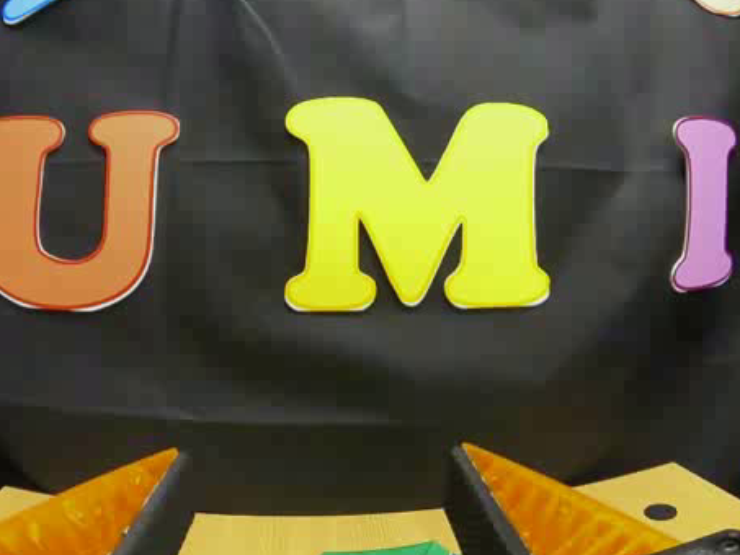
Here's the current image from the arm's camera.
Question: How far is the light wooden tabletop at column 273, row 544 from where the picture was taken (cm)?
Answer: 57.0 cm

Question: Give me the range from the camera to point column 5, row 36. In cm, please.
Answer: 56.2 cm

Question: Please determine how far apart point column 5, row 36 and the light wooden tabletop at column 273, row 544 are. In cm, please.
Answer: 89.7 cm

